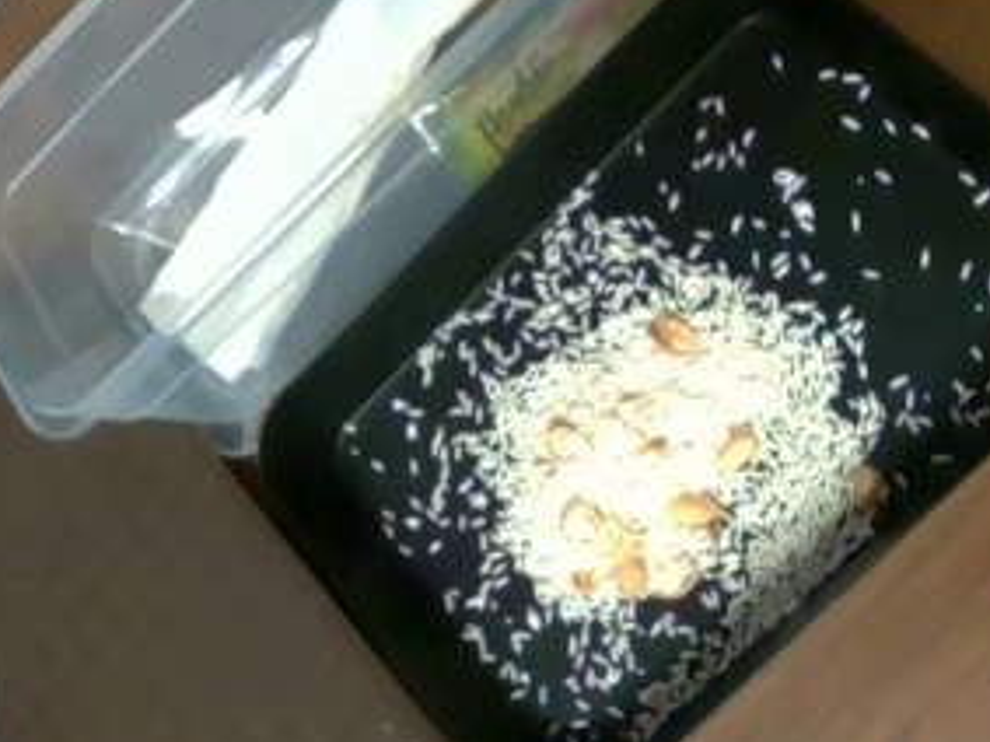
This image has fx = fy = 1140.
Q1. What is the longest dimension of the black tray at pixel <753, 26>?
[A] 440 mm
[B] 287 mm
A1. B

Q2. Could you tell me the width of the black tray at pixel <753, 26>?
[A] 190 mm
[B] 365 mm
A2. A

